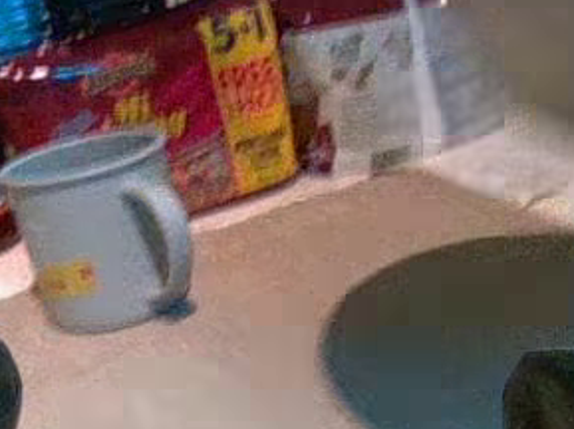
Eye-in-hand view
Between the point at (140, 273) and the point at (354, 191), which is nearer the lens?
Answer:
The point at (140, 273).
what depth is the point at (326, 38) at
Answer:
50.7 centimetres.
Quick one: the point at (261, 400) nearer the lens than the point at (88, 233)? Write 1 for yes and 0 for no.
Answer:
1
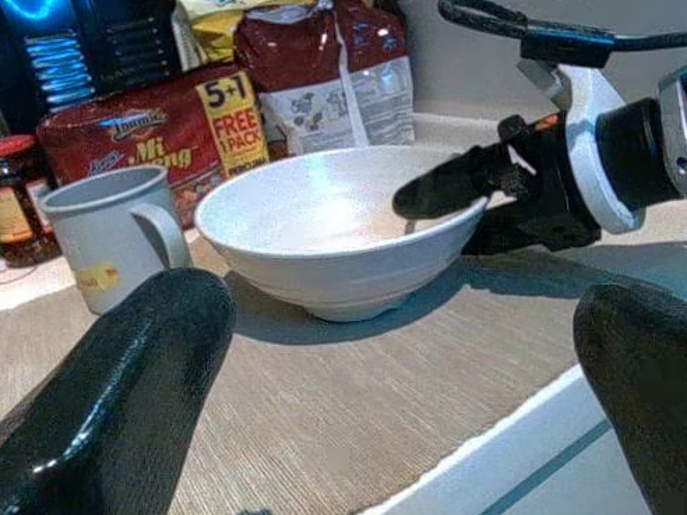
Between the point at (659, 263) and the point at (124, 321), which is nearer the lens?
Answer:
The point at (124, 321).
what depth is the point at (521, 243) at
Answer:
28.3 centimetres.
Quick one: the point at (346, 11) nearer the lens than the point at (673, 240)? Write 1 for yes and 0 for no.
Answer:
0
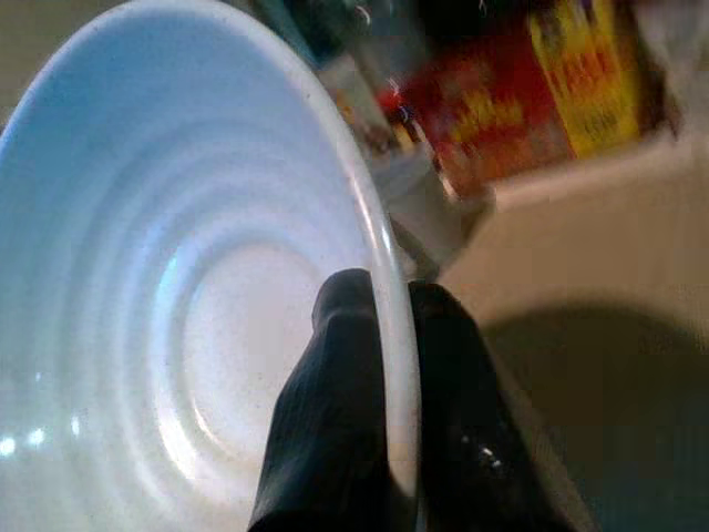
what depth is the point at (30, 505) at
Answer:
14.4 centimetres.
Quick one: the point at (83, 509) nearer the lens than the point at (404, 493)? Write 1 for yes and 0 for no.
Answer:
0
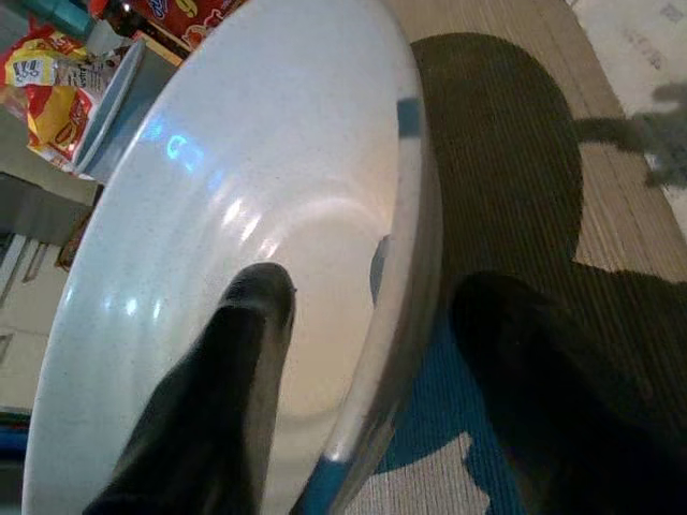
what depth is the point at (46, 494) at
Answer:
14.9 centimetres.
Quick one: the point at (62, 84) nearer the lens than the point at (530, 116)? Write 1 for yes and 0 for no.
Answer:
0
